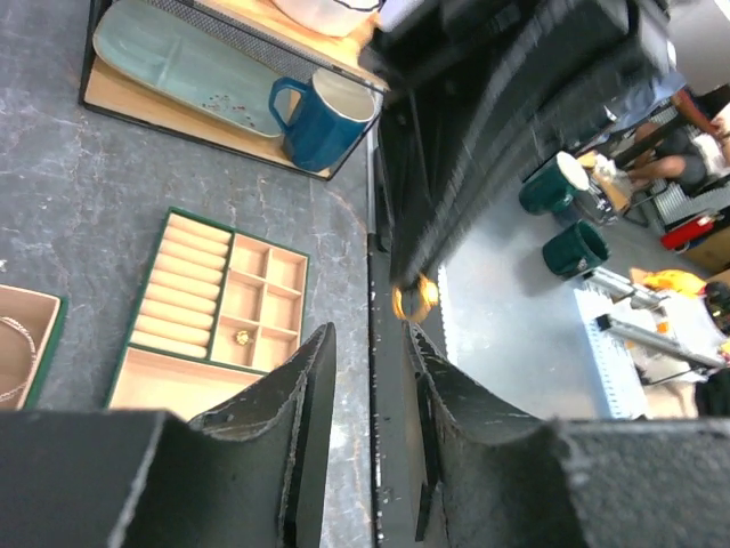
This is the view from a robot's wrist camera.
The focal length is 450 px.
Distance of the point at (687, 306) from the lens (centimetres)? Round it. 97
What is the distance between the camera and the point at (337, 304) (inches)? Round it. 21
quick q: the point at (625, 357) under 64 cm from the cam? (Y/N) N
